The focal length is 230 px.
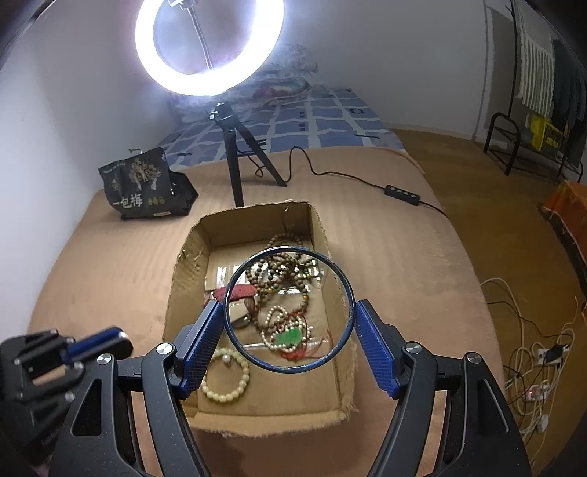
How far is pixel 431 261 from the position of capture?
0.911 feet

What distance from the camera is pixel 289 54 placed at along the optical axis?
736 mm

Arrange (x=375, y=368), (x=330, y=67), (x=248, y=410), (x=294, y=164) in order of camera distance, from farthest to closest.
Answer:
(x=330, y=67)
(x=294, y=164)
(x=248, y=410)
(x=375, y=368)

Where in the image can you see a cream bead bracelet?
(234, 385)

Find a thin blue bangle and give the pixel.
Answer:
[289, 248]

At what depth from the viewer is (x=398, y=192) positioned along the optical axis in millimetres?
369

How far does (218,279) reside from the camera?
0.965 ft

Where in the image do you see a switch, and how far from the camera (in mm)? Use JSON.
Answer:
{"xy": [401, 193], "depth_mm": 367}

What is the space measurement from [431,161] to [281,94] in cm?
92.7

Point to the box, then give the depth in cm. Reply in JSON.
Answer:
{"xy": [183, 278], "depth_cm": 24.9}

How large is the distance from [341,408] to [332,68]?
1.63 meters

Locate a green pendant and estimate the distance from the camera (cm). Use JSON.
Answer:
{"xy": [291, 337], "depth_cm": 22.4}

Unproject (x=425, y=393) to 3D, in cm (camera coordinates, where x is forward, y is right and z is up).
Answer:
(4.8, 4.2, -4.6)

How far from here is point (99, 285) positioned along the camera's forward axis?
0.32 m

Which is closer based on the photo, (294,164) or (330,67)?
(294,164)

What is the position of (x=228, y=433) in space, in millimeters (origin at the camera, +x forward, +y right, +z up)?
(122, -46, -145)

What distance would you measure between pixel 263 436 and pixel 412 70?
182.8cm

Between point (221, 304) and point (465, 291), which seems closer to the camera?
point (221, 304)

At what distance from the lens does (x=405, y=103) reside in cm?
123.6

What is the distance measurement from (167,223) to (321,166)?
13.74 inches

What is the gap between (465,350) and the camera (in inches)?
7.36

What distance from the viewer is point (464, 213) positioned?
2.590ft
